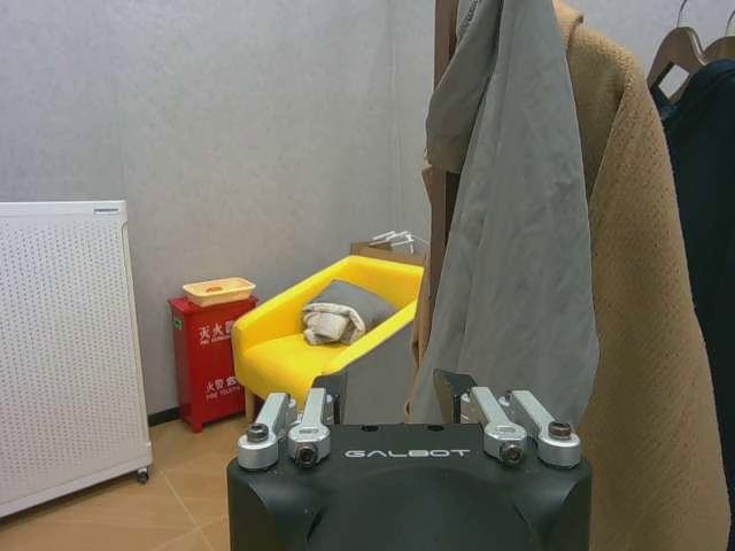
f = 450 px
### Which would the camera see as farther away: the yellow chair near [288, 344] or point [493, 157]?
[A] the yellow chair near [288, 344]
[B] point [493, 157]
A

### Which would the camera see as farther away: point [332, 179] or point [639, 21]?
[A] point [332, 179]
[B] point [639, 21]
A

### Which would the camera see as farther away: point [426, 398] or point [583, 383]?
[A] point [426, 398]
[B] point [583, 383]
A

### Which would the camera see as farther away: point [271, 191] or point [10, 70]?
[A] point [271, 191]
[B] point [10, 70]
A

